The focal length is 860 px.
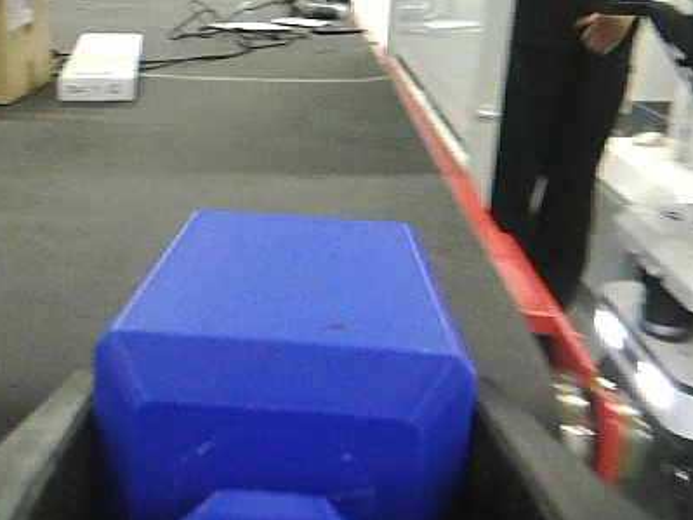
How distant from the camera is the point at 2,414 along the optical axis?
25.62 inches

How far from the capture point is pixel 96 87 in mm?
1583

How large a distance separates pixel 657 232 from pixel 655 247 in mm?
87

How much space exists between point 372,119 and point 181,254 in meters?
1.42

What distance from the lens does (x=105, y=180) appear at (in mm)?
1140

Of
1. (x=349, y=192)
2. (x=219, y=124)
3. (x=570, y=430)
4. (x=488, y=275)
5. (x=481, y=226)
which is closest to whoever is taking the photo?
(x=570, y=430)

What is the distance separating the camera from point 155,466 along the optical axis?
3.76 inches

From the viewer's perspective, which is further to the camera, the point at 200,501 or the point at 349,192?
the point at 349,192

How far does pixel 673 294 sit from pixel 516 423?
1.70 metres

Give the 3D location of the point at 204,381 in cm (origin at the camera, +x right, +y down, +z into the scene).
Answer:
(-1.6, 1.4, 9.5)

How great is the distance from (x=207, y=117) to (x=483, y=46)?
1.777 feet

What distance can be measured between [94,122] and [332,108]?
1.447ft

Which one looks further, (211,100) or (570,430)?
(211,100)

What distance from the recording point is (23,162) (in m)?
1.20

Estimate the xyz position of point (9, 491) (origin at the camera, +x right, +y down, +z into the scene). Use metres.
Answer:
(-0.033, 0.023, 0.085)

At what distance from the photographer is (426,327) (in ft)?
0.35

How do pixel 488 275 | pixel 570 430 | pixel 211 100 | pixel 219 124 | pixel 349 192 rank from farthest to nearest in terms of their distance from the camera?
pixel 211 100
pixel 219 124
pixel 349 192
pixel 488 275
pixel 570 430

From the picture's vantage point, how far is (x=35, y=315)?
766 mm

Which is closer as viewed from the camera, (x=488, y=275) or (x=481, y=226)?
(x=488, y=275)

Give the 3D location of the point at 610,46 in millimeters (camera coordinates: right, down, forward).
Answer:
(570, -465, 1901)

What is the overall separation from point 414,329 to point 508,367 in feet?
2.10

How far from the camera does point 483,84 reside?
47.19 inches

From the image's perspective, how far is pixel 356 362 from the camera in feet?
0.32
